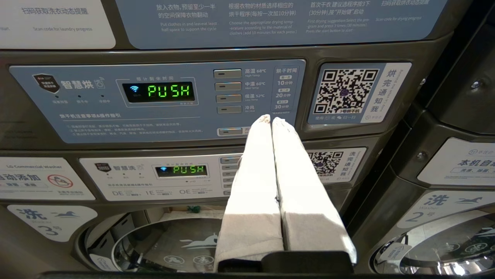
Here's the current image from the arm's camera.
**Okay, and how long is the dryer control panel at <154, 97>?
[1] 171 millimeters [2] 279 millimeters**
[2] 279 millimeters

